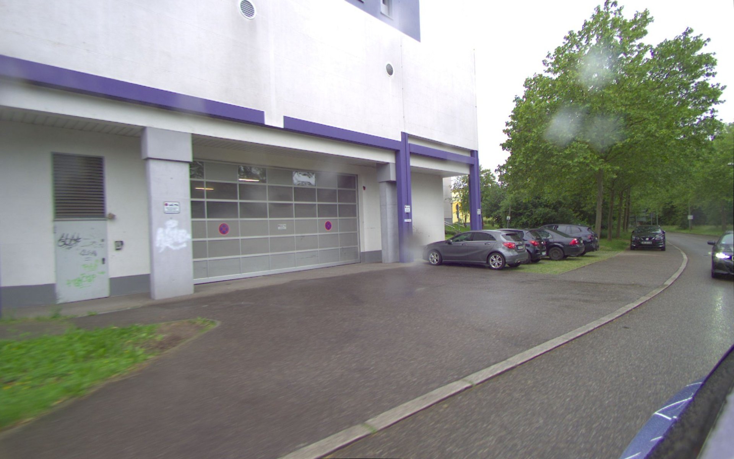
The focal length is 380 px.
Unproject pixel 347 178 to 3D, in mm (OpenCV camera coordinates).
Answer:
(-783, -2355, 19890)

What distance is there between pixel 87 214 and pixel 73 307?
2578 mm

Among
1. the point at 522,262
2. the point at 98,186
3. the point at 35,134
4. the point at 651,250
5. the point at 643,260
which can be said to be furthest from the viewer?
the point at 651,250

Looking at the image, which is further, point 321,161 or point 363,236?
point 363,236

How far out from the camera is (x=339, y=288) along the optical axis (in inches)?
407

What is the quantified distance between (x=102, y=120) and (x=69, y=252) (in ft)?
11.8

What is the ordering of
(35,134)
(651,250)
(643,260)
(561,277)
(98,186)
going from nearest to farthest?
(35,134)
(98,186)
(561,277)
(643,260)
(651,250)

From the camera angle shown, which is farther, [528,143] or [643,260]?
[528,143]

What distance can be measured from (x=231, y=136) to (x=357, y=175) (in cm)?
793

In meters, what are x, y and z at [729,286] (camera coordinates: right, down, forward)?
(9.71, 1.57, 10.03)

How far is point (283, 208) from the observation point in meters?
23.1

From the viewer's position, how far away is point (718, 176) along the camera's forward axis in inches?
2067

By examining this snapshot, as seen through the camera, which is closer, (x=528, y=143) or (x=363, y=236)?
(x=363, y=236)

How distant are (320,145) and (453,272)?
6570mm

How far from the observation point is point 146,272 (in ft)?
37.5

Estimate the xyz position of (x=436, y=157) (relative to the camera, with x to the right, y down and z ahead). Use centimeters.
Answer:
(385, -336, 1966)

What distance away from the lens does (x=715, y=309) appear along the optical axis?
7.19 meters

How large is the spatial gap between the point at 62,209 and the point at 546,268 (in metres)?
15.4

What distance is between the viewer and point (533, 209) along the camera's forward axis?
39.1 m

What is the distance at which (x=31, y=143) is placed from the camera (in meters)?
9.69

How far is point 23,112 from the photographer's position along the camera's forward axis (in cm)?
883

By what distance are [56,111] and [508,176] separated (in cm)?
2343

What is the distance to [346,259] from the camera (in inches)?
701
